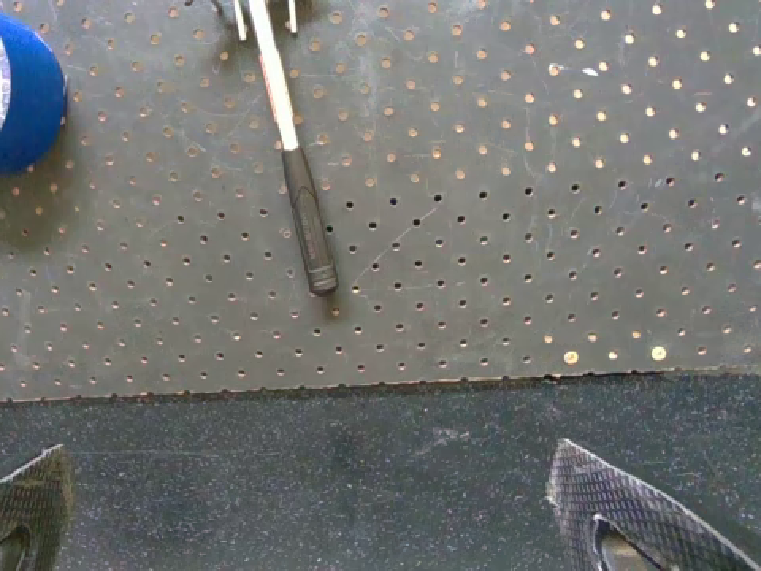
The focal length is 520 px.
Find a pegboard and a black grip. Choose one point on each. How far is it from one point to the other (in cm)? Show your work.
Pegboard: at (562, 145), depth ≈ 28.3 cm
Black grip: at (322, 278), depth ≈ 30.8 cm
Gap in the image plane ≈ 14.9 cm
Depth gap = 30.8 - 28.3 = 2.5 cm
Straight-line distance = √(gap in the image plane² + depth gap²) = √(14.9² + 2.5²) = 15.1 cm
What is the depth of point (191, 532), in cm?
25.9
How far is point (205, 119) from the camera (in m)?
0.299
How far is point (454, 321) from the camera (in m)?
0.317
